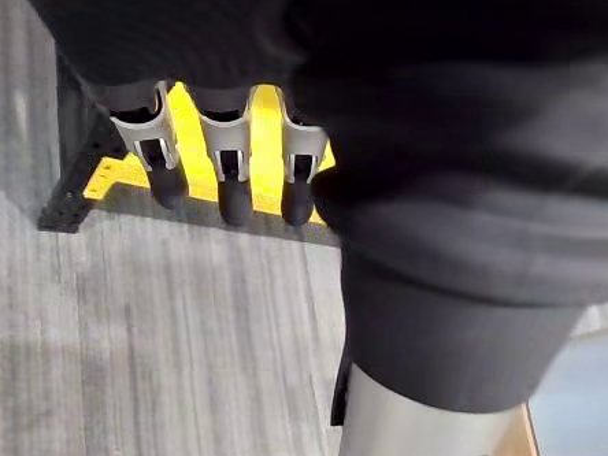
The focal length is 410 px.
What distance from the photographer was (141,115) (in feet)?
0.449

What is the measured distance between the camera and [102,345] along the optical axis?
1.896 feet

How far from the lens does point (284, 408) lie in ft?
2.301

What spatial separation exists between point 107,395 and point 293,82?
0.616 m

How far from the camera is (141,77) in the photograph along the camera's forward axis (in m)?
0.106

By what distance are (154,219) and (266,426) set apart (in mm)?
391

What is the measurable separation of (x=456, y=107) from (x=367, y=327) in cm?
3.4

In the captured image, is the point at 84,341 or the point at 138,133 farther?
the point at 84,341

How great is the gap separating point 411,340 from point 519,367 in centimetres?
1.7

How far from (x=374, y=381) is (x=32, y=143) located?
69.1 cm

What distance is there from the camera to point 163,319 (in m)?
0.634

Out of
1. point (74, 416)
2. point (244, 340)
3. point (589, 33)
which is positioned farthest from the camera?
point (244, 340)

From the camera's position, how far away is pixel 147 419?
575mm

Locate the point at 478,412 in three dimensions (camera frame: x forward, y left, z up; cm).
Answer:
(6.1, -2.7, -2.9)

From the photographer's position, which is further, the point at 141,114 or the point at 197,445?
the point at 197,445

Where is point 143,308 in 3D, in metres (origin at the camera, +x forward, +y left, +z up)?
(0.622, 0.244, -0.124)

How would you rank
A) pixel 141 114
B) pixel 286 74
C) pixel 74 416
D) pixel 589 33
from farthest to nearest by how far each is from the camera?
pixel 74 416
pixel 141 114
pixel 286 74
pixel 589 33

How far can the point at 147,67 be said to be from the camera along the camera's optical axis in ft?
0.324

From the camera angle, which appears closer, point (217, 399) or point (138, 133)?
point (138, 133)

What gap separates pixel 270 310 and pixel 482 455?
0.698 m

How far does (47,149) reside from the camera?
0.623 m

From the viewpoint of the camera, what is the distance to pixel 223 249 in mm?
736

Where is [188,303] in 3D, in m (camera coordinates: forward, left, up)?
(0.665, 0.188, -0.123)
